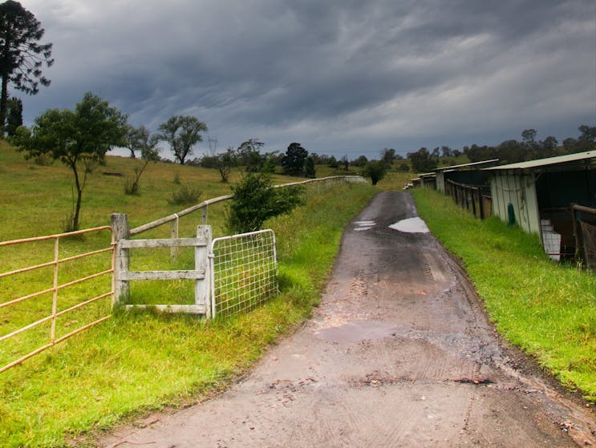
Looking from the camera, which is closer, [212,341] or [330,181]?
[212,341]

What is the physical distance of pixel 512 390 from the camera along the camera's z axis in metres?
4.51

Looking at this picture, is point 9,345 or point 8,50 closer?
point 9,345

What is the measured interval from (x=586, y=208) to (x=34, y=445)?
33.3ft

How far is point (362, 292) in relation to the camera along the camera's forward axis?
27.3ft

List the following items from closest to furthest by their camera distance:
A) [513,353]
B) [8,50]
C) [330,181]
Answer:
[513,353] < [330,181] < [8,50]

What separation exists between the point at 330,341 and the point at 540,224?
11.4 meters

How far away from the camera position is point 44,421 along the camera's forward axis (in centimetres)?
381

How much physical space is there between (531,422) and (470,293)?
14.7ft

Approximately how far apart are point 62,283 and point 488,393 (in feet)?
23.0

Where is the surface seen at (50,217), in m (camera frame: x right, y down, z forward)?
(-9.14, -0.24, 17.28)

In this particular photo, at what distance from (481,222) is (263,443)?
1684cm

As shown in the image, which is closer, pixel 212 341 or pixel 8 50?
pixel 212 341

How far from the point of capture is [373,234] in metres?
15.0

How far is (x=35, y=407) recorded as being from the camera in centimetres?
402

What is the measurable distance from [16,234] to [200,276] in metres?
10.3

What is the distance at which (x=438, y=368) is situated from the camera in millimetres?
5090

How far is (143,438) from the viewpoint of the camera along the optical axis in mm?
3705

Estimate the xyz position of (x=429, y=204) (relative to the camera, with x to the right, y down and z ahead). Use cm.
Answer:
(681, -100, 2428)

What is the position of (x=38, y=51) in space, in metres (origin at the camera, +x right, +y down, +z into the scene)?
(-24.75, -16.42, 44.66)

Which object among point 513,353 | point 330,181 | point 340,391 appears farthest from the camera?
point 330,181

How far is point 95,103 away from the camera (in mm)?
15836

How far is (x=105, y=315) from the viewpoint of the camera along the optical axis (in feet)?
20.0
